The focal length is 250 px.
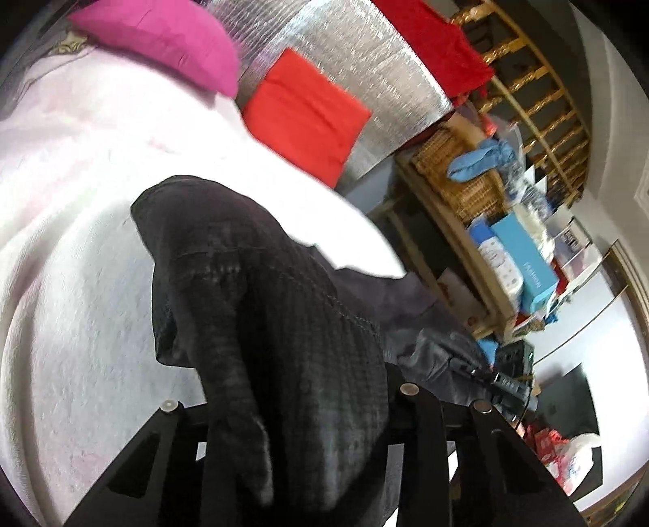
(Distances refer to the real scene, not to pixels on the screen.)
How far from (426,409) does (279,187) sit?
45.0cm

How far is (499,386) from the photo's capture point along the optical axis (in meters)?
0.253

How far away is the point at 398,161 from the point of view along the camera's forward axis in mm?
913

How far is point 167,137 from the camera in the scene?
11.06 inches

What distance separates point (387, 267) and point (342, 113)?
0.531 m

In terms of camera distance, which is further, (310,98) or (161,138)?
(310,98)

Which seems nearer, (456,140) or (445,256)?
(456,140)

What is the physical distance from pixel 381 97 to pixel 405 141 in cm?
21.4

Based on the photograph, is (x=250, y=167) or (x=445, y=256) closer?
(x=250, y=167)

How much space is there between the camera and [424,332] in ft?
1.007

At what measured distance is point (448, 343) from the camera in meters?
0.297

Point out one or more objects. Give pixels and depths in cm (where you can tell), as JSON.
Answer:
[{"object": "pink pillow", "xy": [162, 45]}, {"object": "cluttered shelf", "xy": [479, 227], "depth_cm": 67.9}, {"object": "white bedspread", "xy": [81, 284]}, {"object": "dark garment", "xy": [264, 308]}, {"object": "red cushion", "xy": [304, 118], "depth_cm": 62.0}]

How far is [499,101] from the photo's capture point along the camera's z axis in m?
0.789

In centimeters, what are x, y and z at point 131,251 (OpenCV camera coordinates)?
(-15.1, -2.2, 15.2)

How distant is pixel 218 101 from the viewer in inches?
13.45

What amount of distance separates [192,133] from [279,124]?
33.4cm

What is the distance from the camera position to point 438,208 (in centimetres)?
75.3

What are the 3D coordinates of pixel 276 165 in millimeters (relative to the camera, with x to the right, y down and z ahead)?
(-103, -245, 493)
